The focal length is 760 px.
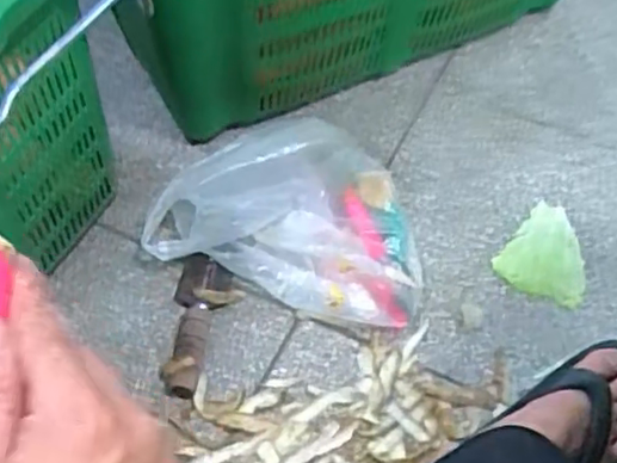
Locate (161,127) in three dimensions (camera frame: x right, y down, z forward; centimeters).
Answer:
(-19.4, -13.7, 100.4)

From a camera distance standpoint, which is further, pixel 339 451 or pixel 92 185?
pixel 92 185

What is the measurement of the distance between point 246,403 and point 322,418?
0.081m

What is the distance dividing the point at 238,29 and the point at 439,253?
0.349 metres

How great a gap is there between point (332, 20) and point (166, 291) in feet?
1.213

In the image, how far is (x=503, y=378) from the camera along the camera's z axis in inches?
31.47

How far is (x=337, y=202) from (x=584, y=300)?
0.302 meters

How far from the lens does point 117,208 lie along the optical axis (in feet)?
3.062

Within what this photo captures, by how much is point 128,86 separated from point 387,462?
62.8 cm

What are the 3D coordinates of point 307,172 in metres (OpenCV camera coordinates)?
(-0.002, -0.070, 0.912)

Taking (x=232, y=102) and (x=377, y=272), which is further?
(x=232, y=102)

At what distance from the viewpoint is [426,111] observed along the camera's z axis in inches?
40.09

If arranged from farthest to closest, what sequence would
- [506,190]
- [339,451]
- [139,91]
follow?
[139,91] → [506,190] → [339,451]

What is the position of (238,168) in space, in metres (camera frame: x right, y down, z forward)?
(-0.082, -0.071, 0.878)

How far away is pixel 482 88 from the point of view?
3.409 feet

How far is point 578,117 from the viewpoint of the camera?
1.005m

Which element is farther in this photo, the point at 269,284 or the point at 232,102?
the point at 232,102

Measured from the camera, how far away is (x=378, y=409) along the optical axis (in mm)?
776

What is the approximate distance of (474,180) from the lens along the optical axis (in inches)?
37.64

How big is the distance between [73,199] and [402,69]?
1.534 feet

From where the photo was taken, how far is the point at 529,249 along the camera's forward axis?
0.895 m

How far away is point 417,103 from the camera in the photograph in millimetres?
1025

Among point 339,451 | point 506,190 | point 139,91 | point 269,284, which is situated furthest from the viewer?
point 139,91
